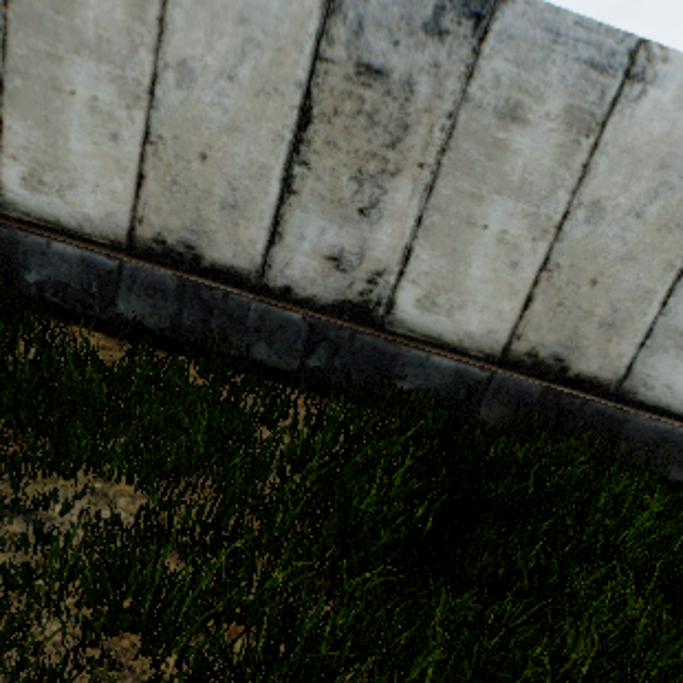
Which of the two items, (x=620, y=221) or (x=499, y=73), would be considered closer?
(x=499, y=73)

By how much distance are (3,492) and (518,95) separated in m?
4.97

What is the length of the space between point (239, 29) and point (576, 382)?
4383 mm

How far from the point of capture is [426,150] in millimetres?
6266

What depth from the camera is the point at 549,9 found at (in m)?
5.85

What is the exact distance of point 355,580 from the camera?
4224mm

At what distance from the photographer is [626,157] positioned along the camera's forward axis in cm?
622

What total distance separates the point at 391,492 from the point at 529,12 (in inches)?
154

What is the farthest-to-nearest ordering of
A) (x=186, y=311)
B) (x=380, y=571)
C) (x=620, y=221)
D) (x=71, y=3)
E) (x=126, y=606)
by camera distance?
(x=186, y=311), (x=620, y=221), (x=71, y=3), (x=380, y=571), (x=126, y=606)

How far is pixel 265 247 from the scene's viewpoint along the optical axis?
21.7 feet

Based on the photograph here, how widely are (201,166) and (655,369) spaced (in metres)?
4.68

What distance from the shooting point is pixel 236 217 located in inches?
257

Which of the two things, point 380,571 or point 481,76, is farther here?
point 481,76

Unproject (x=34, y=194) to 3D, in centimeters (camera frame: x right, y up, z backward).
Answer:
(-275, 127, -653)

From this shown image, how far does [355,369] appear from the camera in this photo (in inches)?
275

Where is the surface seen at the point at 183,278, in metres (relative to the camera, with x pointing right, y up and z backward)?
(-1.47, 0.55, -6.72)

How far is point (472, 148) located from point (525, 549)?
11.2ft

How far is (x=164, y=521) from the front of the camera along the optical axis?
15.5 feet

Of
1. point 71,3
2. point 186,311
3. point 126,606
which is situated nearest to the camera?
point 126,606

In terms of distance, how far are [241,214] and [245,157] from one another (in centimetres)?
49

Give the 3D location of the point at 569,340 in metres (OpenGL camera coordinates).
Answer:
(2.20, -0.02, -6.84)

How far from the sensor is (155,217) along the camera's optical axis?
656 centimetres

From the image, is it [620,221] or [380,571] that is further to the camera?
[620,221]
